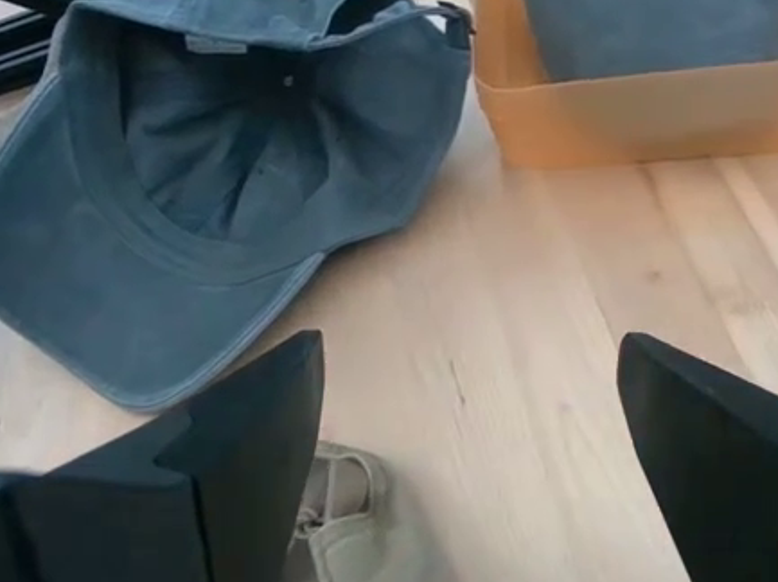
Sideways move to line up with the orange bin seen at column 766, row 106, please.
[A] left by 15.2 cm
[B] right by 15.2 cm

B

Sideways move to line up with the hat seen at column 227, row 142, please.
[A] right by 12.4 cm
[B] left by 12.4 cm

B

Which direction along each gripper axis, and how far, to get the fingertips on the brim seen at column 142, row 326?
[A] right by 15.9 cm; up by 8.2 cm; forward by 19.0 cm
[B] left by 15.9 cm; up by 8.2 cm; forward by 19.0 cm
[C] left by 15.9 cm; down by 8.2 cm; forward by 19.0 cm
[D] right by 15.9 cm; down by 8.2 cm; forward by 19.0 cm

C

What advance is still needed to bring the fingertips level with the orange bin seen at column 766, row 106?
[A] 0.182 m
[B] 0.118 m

A

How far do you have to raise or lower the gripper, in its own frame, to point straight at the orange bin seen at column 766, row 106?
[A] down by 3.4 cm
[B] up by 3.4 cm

B

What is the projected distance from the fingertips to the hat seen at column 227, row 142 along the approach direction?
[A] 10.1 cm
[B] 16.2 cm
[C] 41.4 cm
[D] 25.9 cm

D

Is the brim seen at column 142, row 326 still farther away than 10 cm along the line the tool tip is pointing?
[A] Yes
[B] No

A

